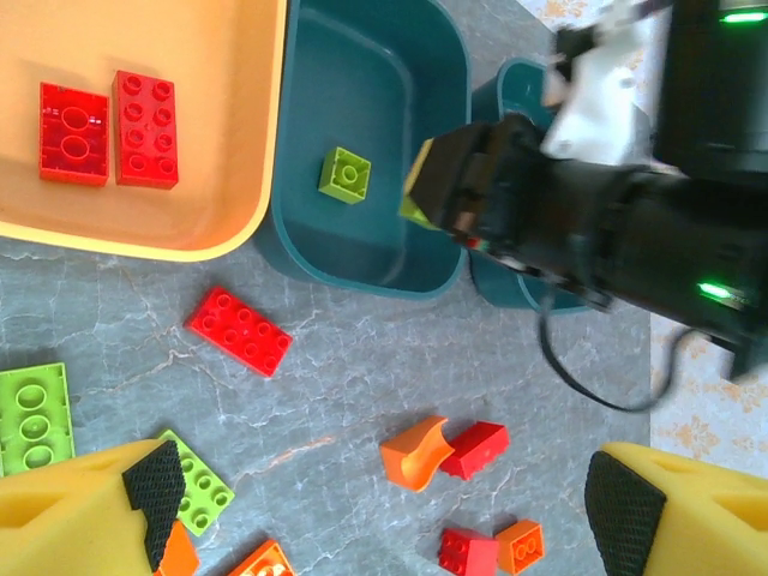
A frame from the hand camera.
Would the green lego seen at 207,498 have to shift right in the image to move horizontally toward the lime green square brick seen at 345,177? yes
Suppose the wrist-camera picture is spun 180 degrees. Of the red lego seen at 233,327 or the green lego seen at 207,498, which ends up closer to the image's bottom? the red lego
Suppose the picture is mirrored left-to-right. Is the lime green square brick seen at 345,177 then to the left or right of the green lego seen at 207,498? left
